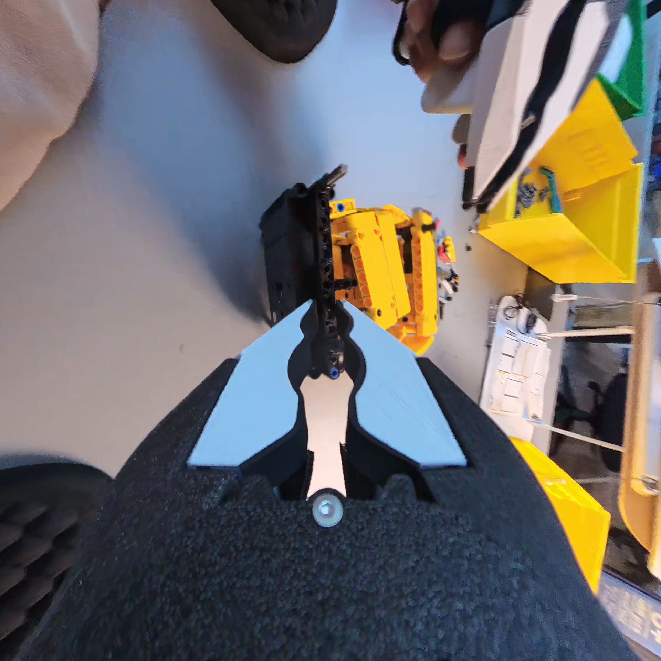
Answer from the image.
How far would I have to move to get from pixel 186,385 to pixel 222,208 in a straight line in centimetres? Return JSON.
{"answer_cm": 14.2}
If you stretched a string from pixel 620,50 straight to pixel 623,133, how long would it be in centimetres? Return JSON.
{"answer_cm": 16.6}
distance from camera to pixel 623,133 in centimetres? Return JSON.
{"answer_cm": 41.7}
